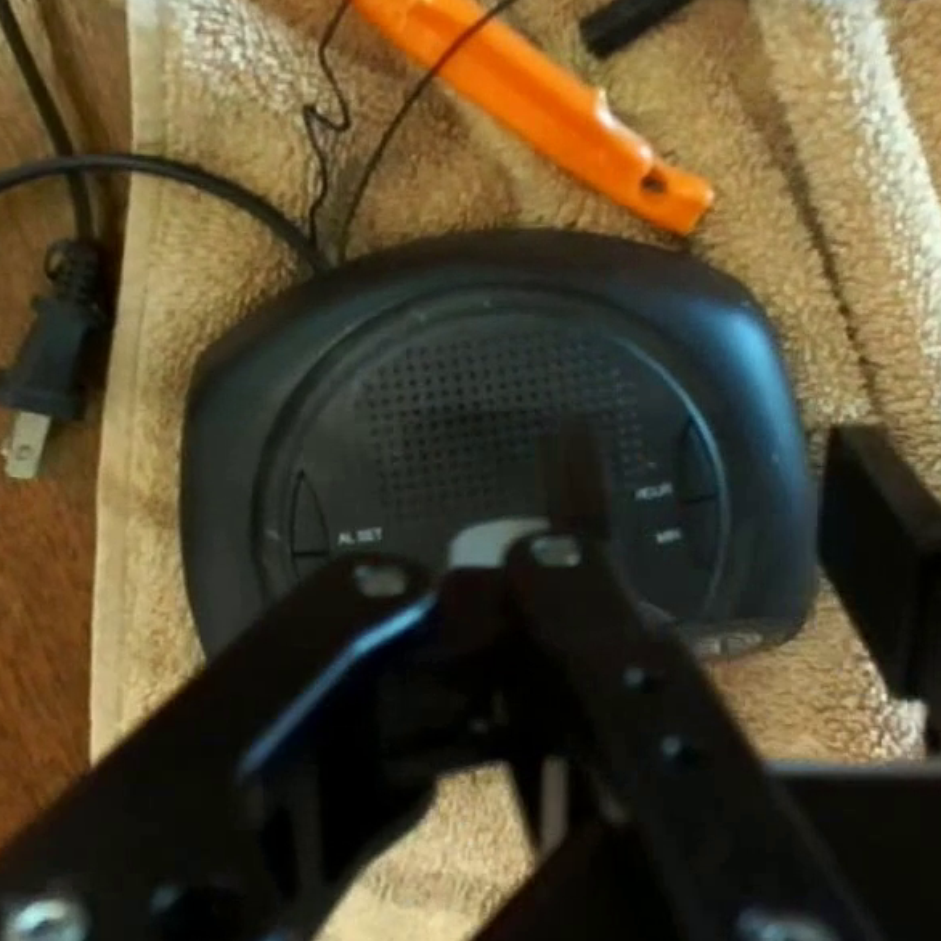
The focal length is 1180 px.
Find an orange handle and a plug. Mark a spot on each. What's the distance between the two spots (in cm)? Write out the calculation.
Orange handle: pixel (415, 5), depth ≈ 24.3 cm
Plug: pixel (37, 386), depth ≈ 25.8 cm
Difference in the image plane ≈ 11.5 cm
Depth difference = 25.8 - 24.3 = 1.5 cm
Total distance = √(difference in the image plane² + depth difference²) = √(11.5² + 1.5²) = 11.6 cm
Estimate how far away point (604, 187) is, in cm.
25.3
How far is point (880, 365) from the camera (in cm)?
27.0
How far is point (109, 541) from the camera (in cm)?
27.8
